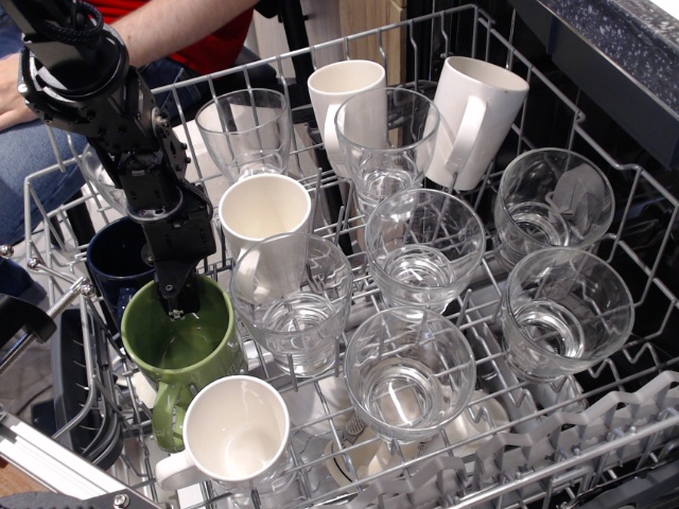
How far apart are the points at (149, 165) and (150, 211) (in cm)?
3.5
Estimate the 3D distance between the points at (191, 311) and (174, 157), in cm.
14.1
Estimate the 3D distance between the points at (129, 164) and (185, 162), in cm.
4.4
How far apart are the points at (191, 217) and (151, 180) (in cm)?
4.1
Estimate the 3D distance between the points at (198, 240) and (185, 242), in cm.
1.0
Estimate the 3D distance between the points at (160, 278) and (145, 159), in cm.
8.7
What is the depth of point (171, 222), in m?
0.456
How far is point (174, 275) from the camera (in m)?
0.468
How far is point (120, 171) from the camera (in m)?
0.427
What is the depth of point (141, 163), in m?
0.432
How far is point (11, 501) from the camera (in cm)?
26.6
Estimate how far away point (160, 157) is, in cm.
43.6
